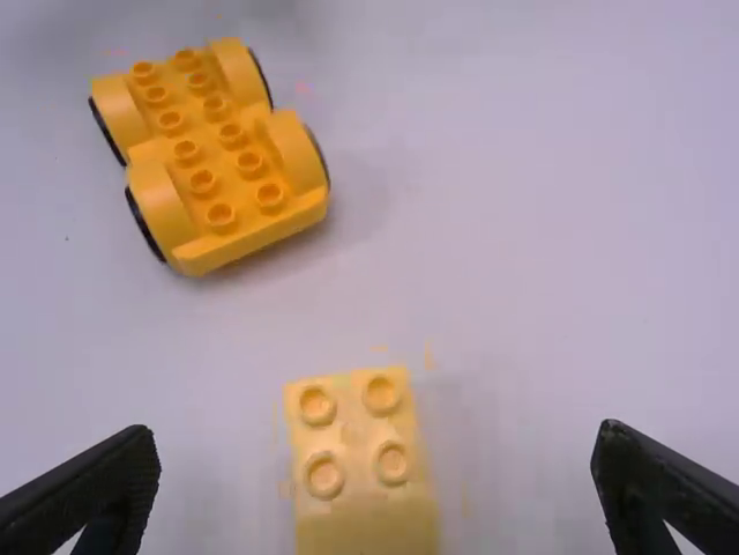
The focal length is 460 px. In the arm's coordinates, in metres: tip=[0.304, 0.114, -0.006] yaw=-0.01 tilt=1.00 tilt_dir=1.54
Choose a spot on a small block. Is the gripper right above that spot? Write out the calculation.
Small block: at (360, 522)
Going straight down, the gripper lands at: (373, 455)
Gap right in the image ≈ -0.002 m
Gap up in the image ≈ -0.013 m
Image right, in the arm's axes = (cos(yaw), sin(yaw)) = (cos(-0.01), sin(-0.01)) = (1.000, -0.010)
Image up, in the arm's axes = (-sin(yaw), cos(yaw)) = (0.010, 1.000)
Move = gap right * image right + gap up * image up = -0.002 * (1.000, -0.010) + (-0.013) * (0.010, 1.000) = (-0.002, -0.013) m
Goal = tip + move = (0.304, 0.114) + (-0.002, -0.013) = (0.302, 0.101) m
Distance to move = sqrt((-0.002)^2 + (-0.013)^2) = 0.013 m
Lined up (within 0.02 m)? 0.013 < 0.02, so yes
